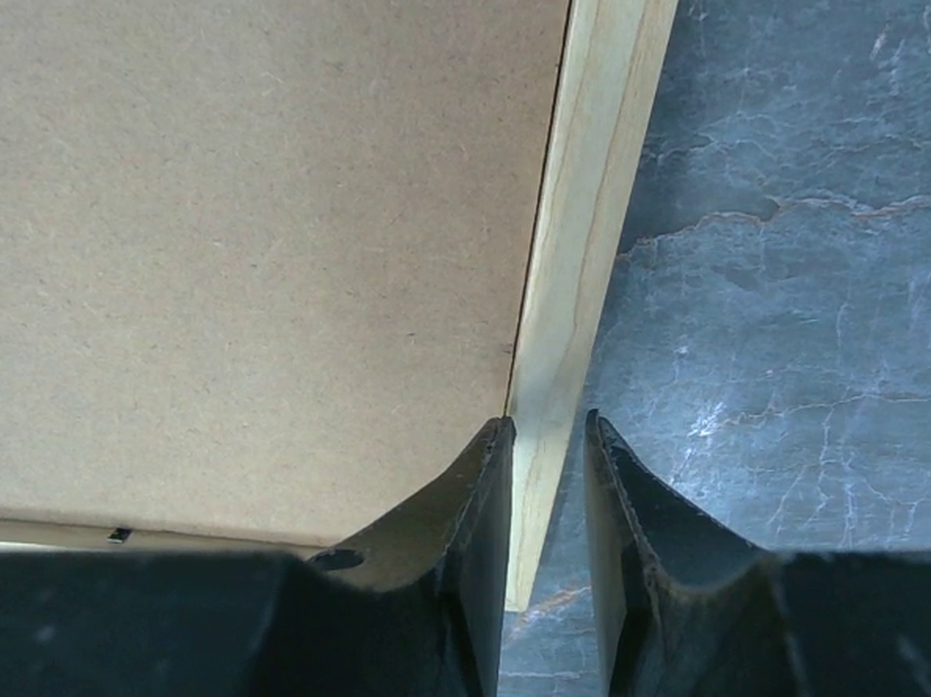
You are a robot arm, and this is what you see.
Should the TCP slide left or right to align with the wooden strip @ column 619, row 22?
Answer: right
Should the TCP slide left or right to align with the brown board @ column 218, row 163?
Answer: left
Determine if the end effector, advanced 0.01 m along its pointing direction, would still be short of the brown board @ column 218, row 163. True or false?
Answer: true
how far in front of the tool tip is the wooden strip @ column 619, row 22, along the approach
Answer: approximately 1.0 in
